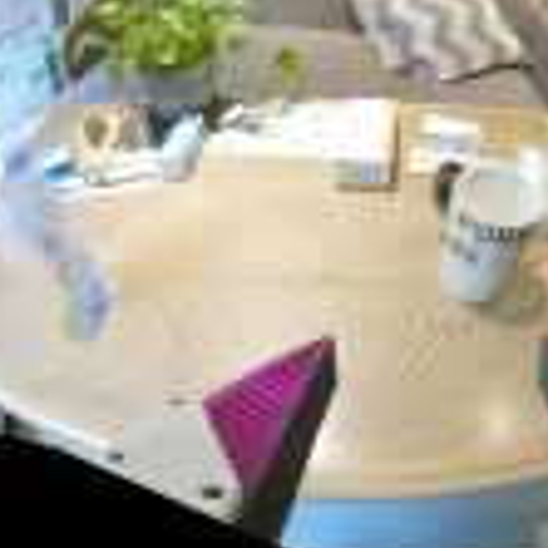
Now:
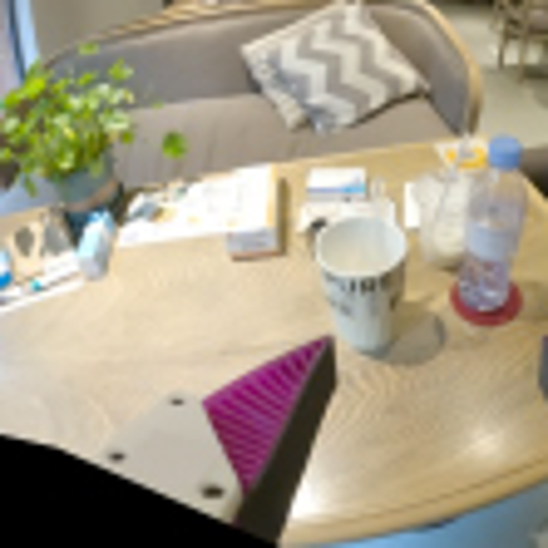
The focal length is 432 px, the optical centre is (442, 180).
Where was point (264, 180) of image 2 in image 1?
[382, 114]
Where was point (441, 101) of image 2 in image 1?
[542, 77]
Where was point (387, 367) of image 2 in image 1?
[488, 323]
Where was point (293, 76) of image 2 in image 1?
[399, 22]
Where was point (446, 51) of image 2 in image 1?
out of view
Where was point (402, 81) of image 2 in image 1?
[507, 49]
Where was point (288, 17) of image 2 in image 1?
out of view
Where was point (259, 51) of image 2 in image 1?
out of view
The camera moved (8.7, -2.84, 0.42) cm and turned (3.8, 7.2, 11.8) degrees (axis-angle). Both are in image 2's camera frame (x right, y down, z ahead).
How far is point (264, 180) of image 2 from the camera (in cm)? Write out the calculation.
In image 1: (382, 114)
Lens distortion: too large to triangulate
Depth ≈ 61.8 cm
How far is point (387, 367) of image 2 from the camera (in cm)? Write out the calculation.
In image 1: (488, 323)
Lens distortion: too large to triangulate
Depth ≈ 43.5 cm
